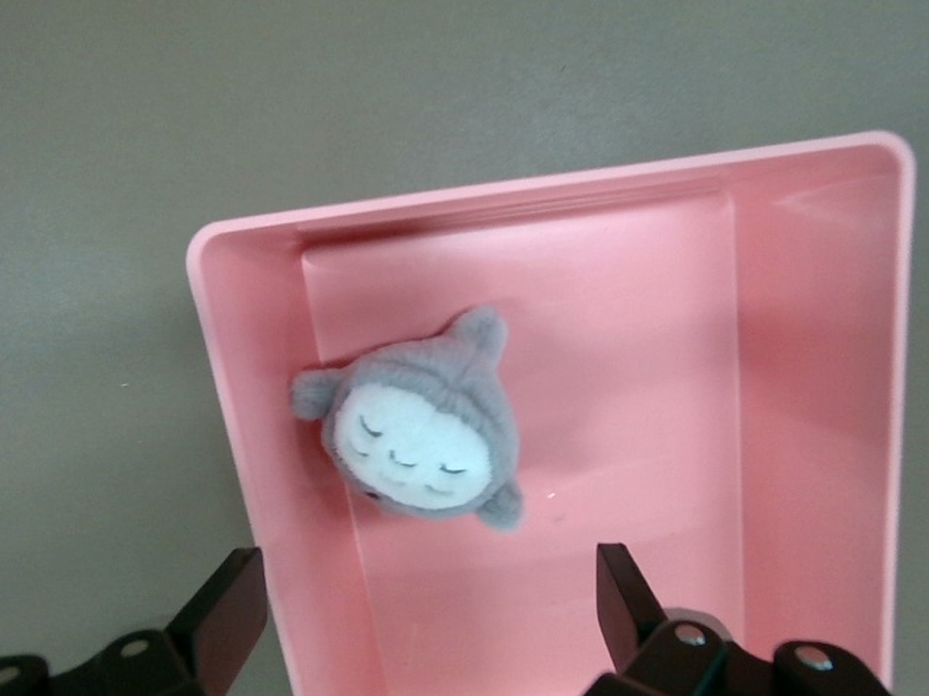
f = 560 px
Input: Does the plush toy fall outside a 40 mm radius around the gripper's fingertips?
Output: Yes
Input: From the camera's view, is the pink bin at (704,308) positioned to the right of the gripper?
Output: Yes
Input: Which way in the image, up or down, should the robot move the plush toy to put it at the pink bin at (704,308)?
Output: Up
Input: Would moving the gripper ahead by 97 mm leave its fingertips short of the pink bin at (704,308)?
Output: Yes
